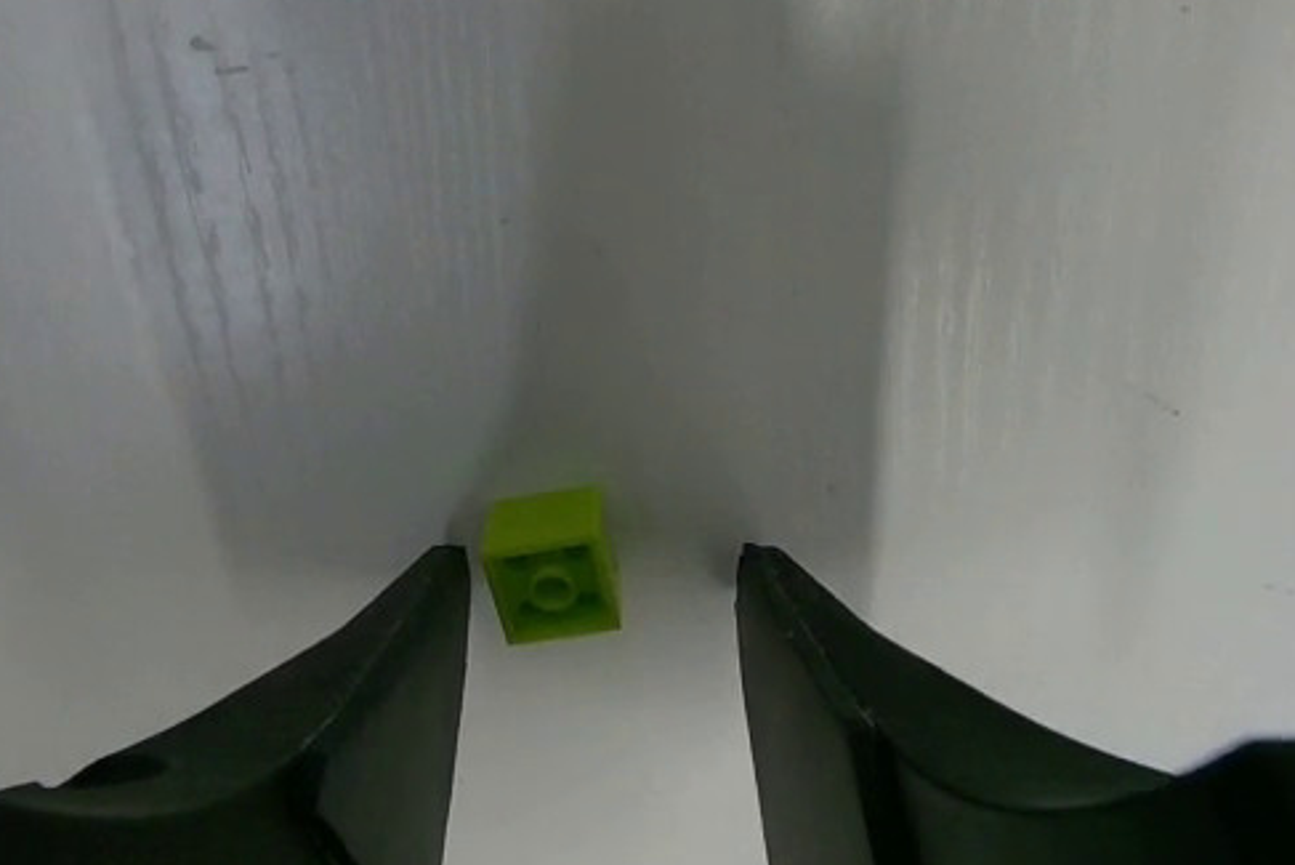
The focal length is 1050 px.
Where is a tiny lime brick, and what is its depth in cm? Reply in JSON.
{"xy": [551, 568], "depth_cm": 13.8}
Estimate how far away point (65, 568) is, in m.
0.149
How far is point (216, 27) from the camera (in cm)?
11.7
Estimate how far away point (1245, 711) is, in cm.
16.4
